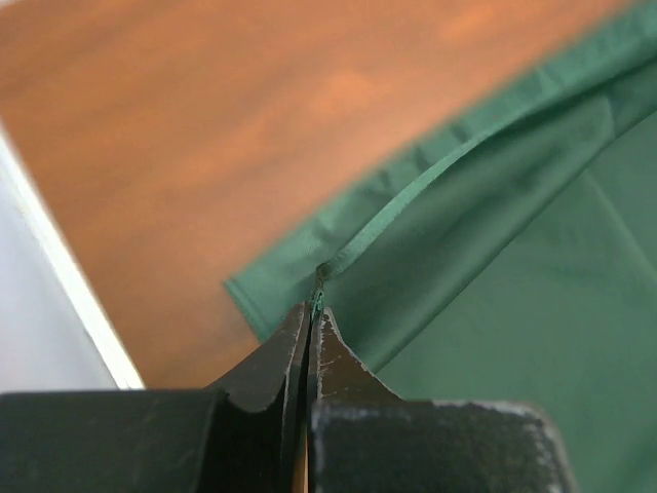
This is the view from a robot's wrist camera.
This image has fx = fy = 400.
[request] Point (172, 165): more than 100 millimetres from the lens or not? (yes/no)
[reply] Yes
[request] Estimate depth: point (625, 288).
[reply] About 256 millimetres
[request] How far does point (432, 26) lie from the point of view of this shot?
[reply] About 267 millimetres
